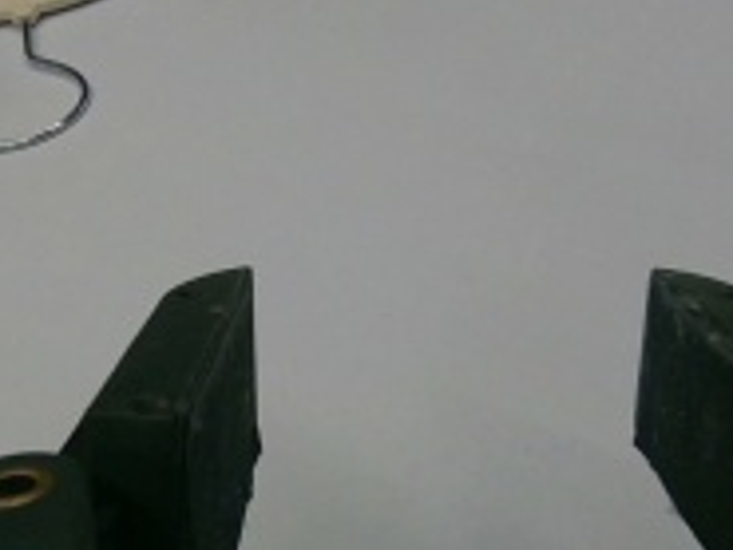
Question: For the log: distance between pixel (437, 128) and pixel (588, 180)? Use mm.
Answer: 48 mm

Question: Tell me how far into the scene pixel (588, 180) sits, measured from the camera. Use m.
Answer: 0.237 m

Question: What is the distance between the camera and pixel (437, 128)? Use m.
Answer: 0.258 m

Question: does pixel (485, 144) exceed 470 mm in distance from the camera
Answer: No

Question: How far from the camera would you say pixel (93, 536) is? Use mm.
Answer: 63 mm

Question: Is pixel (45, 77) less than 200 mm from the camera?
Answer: No

